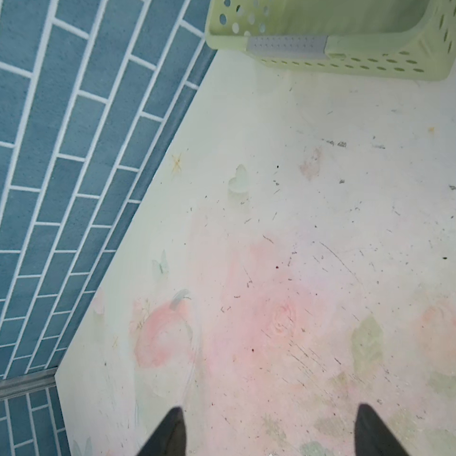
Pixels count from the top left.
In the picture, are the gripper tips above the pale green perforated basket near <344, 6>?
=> nope
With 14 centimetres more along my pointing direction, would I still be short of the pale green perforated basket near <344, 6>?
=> yep
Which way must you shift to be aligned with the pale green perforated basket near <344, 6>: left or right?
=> right
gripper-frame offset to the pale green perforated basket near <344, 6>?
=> right: 7.6 centimetres, then up: 13.2 centimetres, then forward: 29.7 centimetres
